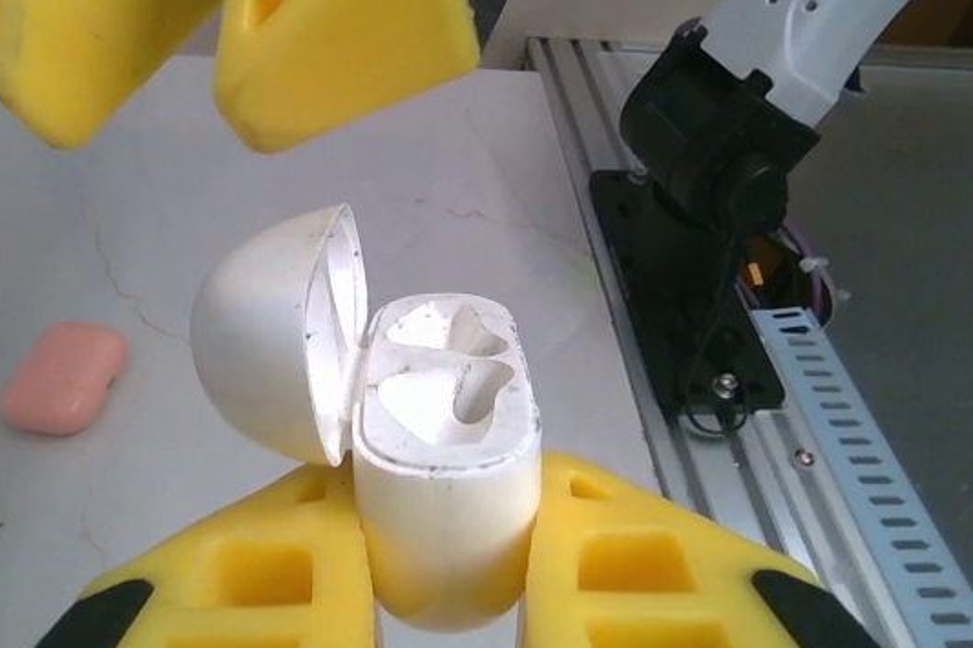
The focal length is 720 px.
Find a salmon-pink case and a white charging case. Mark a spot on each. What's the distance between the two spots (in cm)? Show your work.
Salmon-pink case: pixel (64, 376), depth ≈ 34.4 cm
White charging case: pixel (444, 499), depth ≈ 6.8 cm
Gap across the image ≈ 18.7 cm
Depth gap = 34.4 - 6.8 = 27.6 cm
Distance = √(gap across the image² + depth gap²) = √(18.7² + 27.6²) = 33.3 cm
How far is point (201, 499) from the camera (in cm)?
32.4
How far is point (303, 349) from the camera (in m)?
0.068
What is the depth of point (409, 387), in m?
0.079
